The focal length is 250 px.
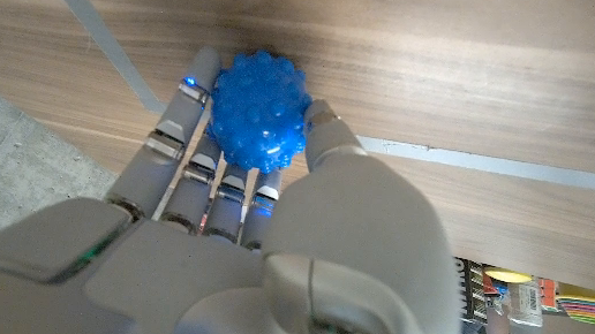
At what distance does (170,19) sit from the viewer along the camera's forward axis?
0.447 feet

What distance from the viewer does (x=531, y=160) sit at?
18.8 cm

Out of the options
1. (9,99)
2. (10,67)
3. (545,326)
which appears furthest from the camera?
(545,326)

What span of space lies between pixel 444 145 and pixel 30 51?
1.051 ft

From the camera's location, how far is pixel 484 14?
11.3 centimetres

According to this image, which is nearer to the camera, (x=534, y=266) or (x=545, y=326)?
(x=534, y=266)

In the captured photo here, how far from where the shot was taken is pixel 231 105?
0.118 meters

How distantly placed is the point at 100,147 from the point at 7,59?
6.28 inches

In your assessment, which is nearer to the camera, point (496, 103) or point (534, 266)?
point (496, 103)

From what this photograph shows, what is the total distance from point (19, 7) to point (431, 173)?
0.314 meters

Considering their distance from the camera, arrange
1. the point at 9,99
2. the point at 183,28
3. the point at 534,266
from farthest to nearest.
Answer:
1. the point at 534,266
2. the point at 9,99
3. the point at 183,28

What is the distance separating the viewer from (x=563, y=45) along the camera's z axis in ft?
0.394

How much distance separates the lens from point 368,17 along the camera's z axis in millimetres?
121

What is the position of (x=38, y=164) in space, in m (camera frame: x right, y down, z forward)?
(-0.370, -0.004, 0.321)

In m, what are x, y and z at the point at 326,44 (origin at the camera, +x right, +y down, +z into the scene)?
(0.014, -0.058, 0.136)

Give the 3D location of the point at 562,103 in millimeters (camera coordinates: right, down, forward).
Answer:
(128, -29, 145)

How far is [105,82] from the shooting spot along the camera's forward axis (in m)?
0.198

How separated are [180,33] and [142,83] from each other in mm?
73

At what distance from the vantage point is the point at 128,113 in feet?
0.780

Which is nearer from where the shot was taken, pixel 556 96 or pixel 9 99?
pixel 556 96

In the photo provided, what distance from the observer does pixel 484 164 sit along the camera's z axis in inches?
7.87

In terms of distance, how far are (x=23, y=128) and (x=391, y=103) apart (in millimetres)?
440

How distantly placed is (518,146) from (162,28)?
22.6 cm
